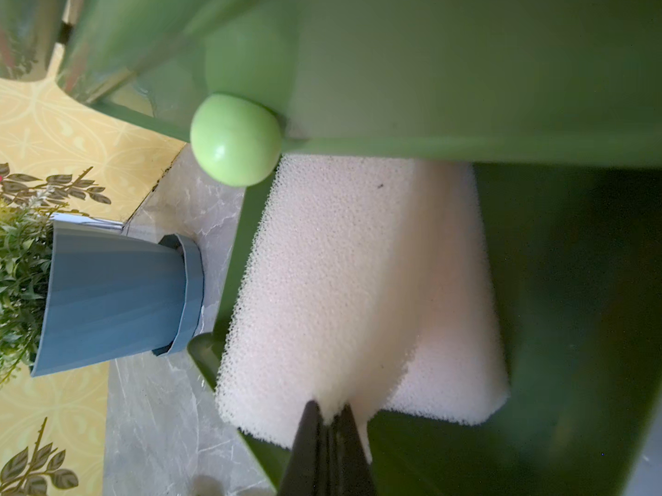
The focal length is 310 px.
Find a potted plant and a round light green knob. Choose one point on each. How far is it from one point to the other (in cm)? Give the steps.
Potted plant: pixel (24, 260), depth ≈ 26.9 cm
Round light green knob: pixel (235, 129), depth ≈ 7.3 cm
Difference in the image plane ≈ 23.9 cm
Depth difference = 26.9 - 7.3 = 19.6 cm
Total distance = √(difference in the image plane² + depth difference²) = √(23.9² + 19.6²) = 30.9 cm
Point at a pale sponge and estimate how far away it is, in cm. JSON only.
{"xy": [365, 233], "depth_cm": 9.6}
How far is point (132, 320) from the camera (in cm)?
30.0
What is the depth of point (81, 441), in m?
0.541
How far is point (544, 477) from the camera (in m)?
0.118
